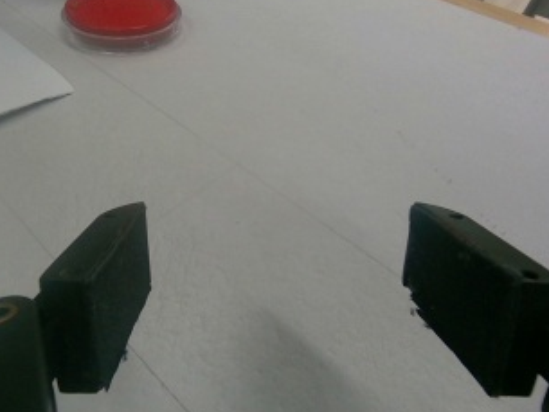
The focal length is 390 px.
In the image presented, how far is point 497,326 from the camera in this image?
0.237 feet

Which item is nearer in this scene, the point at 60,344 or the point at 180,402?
the point at 60,344

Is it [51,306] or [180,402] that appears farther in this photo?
[180,402]

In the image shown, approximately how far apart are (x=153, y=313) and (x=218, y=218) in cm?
5.0

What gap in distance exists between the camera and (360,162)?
8.06 inches

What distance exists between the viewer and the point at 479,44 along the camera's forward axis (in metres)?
0.312

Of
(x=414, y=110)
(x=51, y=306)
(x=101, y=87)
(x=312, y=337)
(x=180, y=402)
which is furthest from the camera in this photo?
(x=414, y=110)

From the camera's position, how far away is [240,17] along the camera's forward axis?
300 mm

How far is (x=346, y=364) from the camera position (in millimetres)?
135

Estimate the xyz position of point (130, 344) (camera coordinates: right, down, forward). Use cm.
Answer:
(-4.9, 4.7, 12.8)

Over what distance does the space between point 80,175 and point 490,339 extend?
168mm

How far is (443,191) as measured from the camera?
19.8cm

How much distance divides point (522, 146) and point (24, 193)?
260 mm

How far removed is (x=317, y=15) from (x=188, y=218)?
9.05 inches

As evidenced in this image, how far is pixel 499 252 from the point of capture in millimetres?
76

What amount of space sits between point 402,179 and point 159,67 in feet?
0.525

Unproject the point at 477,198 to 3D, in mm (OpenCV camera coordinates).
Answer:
(98, -3, 198)

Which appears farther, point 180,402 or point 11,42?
point 11,42

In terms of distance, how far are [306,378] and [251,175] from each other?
9.5cm

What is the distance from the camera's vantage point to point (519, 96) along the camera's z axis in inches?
10.57

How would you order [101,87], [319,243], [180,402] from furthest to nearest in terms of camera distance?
1. [101,87]
2. [319,243]
3. [180,402]

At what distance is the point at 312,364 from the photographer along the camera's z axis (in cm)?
13.3

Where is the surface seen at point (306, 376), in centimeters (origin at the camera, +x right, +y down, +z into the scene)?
(1.0, 5.6, 13.0)
